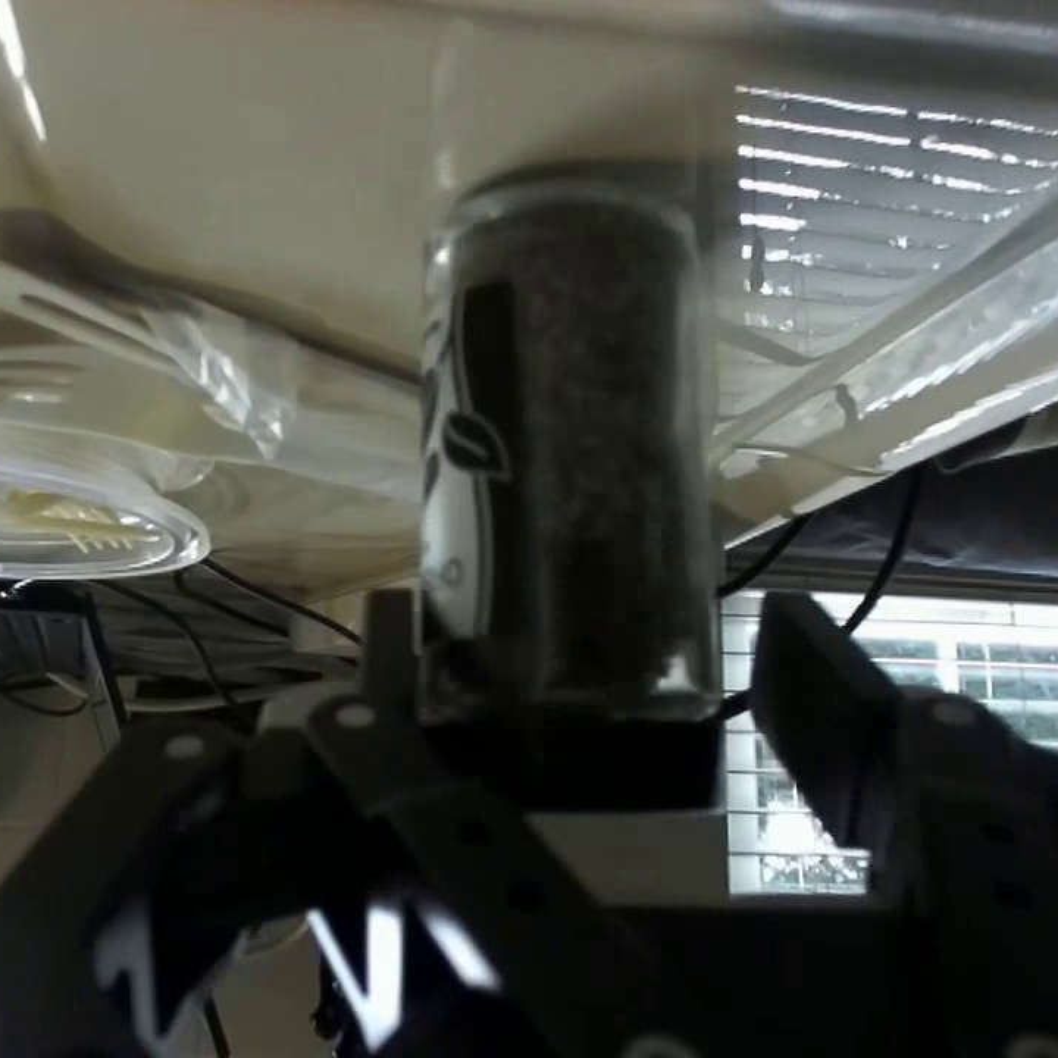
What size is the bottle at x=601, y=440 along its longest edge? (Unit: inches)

3.0 inches or so.

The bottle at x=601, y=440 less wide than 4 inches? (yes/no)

Yes.

